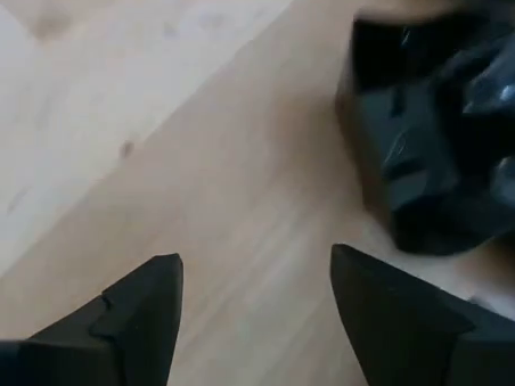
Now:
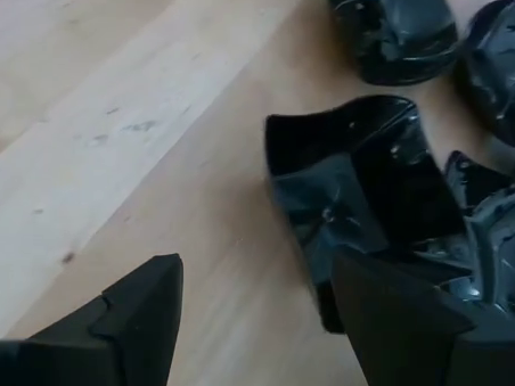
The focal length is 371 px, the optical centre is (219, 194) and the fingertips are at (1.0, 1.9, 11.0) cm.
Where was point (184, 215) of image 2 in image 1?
[246, 126]
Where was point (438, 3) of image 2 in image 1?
out of view
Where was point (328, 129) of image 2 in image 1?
[417, 44]
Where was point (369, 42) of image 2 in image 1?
out of view
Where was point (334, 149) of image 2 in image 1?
[418, 68]
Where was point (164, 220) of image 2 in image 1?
[225, 128]
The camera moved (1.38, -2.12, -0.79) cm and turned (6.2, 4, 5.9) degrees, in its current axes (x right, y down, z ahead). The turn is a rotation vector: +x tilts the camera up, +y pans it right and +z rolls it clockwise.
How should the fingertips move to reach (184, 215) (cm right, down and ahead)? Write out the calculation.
In image 1: (246, 126)
Lens distortion: small
Corrected for the turn = (246, 126) rotated by (-6.2, -4, -5.9) degrees = (215, 166)
Disparity in y = 166 - 215 = -49 px
Pixels from centre = 166 - 194 = -28 px
Depth = (focal length * move down - pixels from centre * move ahead) / disparity = (371 * (-2.12) - (-28) * (-0.79)) / (-49) = (-786.52 - 22.12) / (-49) = -808.64 / (-49) = 16.5 cm
Right of the camera = (x - centre x) * depth / focal length = (184 - 219) * 16.5 / 371 = -1.6 cm
Down from the camera = (y - centre y) * depth / focal length = (215 - 194) * 16.5 / 371 = 0.9 cm
From the fingertips = (right, down, depth) - fingertips = (-1.6, 0.9, 16.5) - (1.0, 1.9, 11.0) = (-2.6, -1.0, 5.5) cm
Between the fingers? no
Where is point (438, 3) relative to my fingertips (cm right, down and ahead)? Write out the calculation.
In image 1: out of view, so can't triangulate
Depth by eye: about 20.4 cm
Right of the camera: about 12.2 cm
Down from the camera: about -10.6 cm
From the fingertips = (right, down, depth) - fingertips = (12.2, -10.6, 20.4) - (1.0, 1.9, 11.0) = (11.2, -12.5, 9.4) cm
Between the fingers? no
